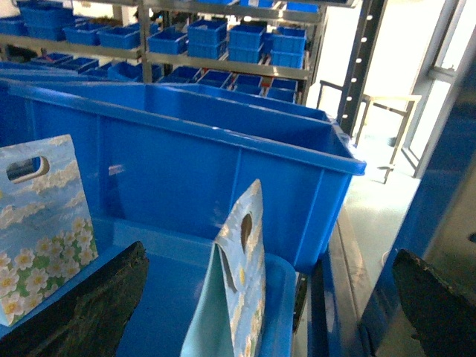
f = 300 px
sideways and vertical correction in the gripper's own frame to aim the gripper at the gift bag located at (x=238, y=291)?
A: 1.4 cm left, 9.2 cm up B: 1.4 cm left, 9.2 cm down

B: 1.4 cm left, 9.2 cm down

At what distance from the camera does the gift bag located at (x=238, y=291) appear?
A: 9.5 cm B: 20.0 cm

B: 20.0 cm

